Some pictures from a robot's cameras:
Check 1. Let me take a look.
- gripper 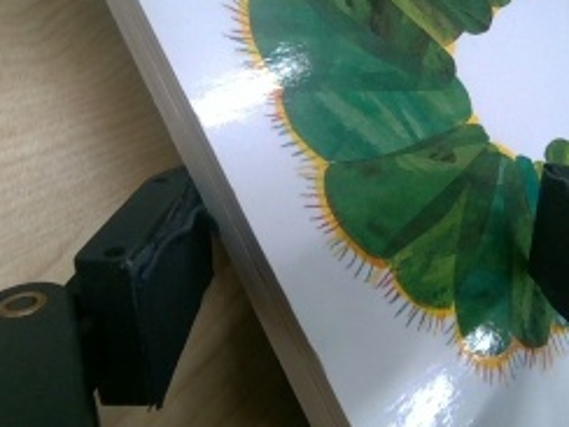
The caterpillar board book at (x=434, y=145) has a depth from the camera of four inches.
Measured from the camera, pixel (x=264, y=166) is three inches away.
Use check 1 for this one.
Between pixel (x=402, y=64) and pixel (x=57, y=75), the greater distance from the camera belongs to pixel (x=57, y=75).
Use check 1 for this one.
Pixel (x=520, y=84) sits four inches from the camera.
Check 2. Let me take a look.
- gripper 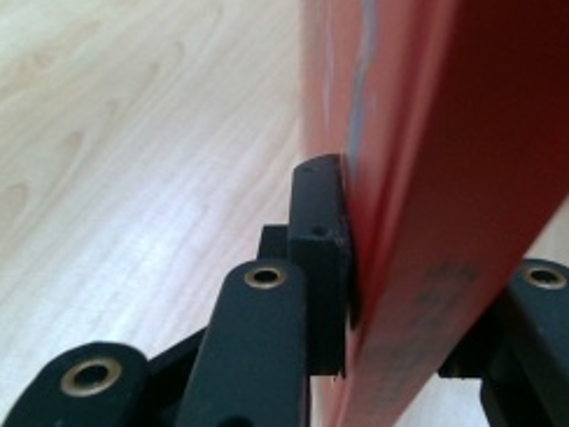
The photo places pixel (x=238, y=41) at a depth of sixteen inches.
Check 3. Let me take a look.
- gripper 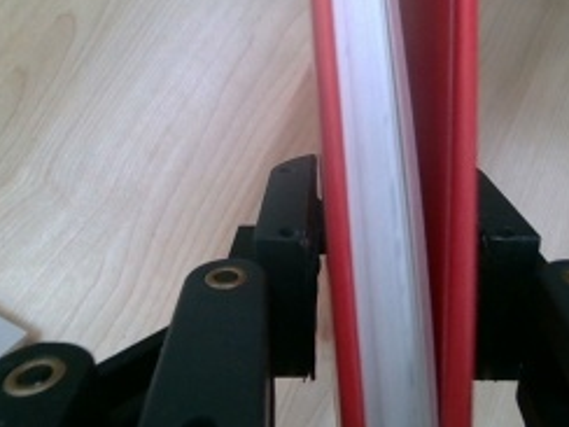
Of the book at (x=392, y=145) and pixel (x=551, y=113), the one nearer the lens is the book at (x=392, y=145).
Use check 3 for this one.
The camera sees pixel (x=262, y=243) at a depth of three inches.
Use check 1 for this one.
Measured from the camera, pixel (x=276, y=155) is three inches away.
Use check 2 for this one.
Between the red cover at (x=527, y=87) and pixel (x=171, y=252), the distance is eleven inches.
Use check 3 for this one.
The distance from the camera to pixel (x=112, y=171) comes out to eleven inches.
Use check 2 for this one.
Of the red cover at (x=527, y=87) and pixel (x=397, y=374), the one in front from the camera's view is the red cover at (x=527, y=87).
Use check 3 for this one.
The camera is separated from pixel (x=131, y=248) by eleven inches.
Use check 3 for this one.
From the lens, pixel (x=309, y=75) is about twelve inches away.
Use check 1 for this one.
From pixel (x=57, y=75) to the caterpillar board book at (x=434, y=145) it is three inches.
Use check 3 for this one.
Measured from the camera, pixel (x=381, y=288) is three inches away.
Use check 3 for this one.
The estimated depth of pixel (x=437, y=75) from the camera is three inches.
